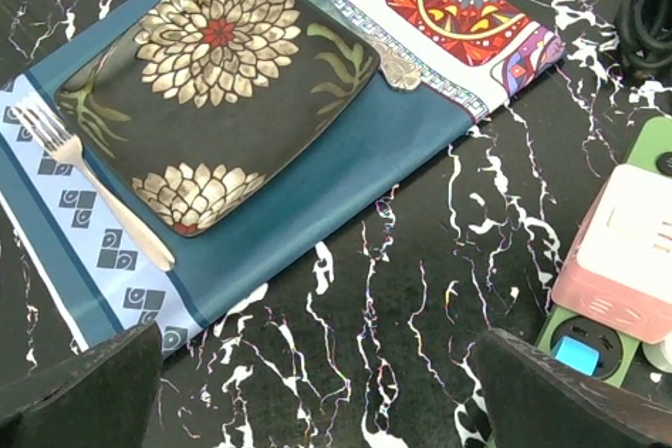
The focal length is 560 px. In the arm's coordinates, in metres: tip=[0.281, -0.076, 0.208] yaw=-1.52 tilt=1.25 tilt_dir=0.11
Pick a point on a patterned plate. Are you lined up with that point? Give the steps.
Patterned plate: pixel (218, 93)
Where the gripper would land if lowered straight down: (378, 421)
Offset right in the image ≈ -0.114 m
Offset up in the image ≈ 0.243 m
Image right, in the arm's axes = (cos(yaw), sin(yaw)) = (cos(-1.52), sin(-1.52)) = (0.051, -0.999)
Image up, in the arm's axes = (-sin(yaw), cos(yaw)) = (0.999, 0.051)
Move = offset right · image right + offset up · image up = -0.114 · (0.051, -0.999) + 0.243 · (0.999, 0.051) = (0.237, 0.126) m
Target = tip + move = (0.281, -0.076) + (0.237, 0.126) = (0.518, 0.050) m
Length of the move = √(0.237² + 0.126²) = 0.268 m
Lined up (within 0.02 m)? 0.268 ≥ 0.02, so no
